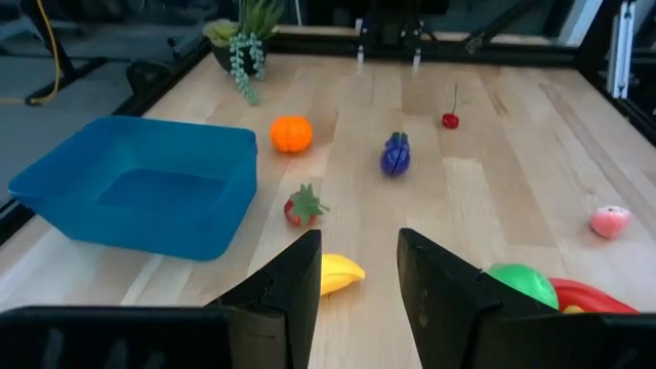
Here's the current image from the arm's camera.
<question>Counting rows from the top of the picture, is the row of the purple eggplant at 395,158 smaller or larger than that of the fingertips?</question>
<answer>The row number is smaller for the purple eggplant at 395,158.</answer>
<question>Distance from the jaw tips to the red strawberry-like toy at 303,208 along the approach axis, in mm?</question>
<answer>Roughly 192 mm.</answer>
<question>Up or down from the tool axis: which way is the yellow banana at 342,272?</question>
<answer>To aim directly at the yellow banana at 342,272, the end effector must shift, in its own frame, down.</answer>
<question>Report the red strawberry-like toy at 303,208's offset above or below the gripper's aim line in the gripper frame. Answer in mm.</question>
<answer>You'd move 70 mm down.</answer>
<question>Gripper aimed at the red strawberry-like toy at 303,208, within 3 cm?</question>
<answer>no</answer>
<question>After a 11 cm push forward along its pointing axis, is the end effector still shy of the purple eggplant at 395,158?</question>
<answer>yes</answer>
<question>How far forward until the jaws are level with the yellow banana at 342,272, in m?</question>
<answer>Approx. 0.123 m.</answer>
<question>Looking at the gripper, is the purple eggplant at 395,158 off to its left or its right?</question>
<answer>Going by the photo, right.</answer>
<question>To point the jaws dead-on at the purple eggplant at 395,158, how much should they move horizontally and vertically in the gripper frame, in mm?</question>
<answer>The gripper should go 59 mm right and 39 mm down.</answer>
